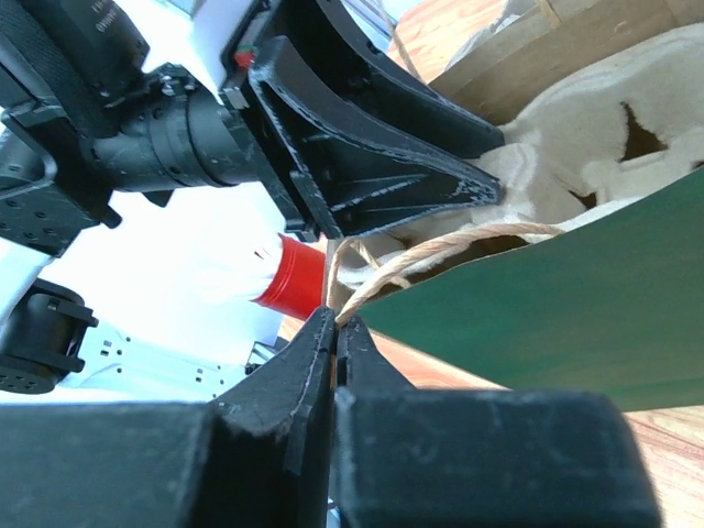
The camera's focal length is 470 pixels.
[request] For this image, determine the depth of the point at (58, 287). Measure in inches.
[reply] ~18.3 inches
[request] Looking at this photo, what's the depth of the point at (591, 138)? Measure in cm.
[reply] ~22.6 centimetres
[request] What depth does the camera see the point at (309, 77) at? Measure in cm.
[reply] ~17.9 centimetres
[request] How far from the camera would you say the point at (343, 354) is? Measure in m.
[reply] ~0.103 metres
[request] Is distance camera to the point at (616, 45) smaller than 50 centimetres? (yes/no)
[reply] yes
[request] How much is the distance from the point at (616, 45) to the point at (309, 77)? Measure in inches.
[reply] ~5.7 inches
